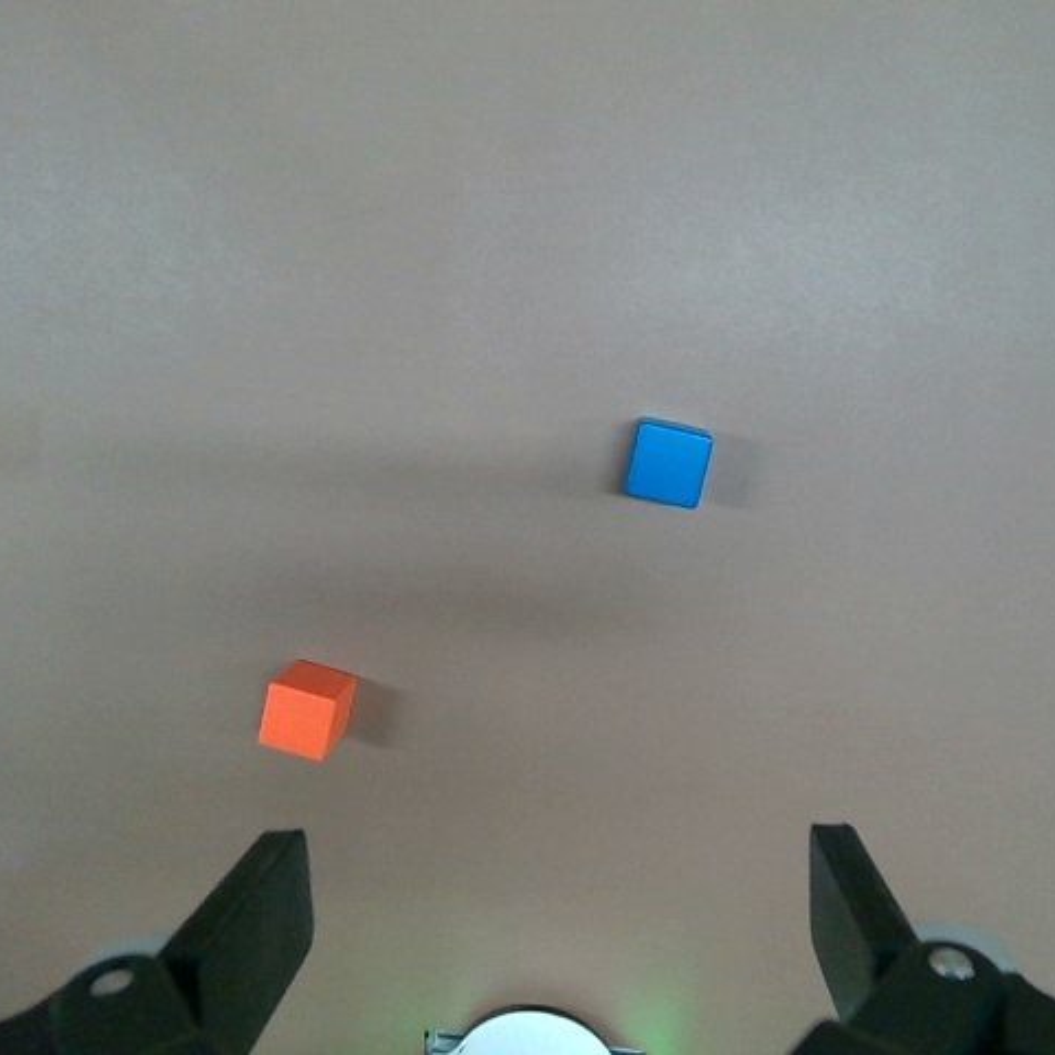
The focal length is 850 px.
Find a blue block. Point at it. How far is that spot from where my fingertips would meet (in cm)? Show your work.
Where the fingertips would meet: pixel (560, 840), depth ≈ 16.4 cm
Blue block: pixel (667, 473), depth ≈ 56.2 cm
Ahead = object depth - fingertip depth = 56.2 - 16.4 = 39.8 cm
Right of the fingertips ≈ 4.4 cm
Down from the fingertips ≈ -9.8 cm
Distance = √(ahead² + right² + down²) = √(39.8² + 4.4² + (-9.8)²) = 41.2 cm
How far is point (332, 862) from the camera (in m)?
0.687
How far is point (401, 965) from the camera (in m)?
0.704
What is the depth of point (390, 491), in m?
0.621
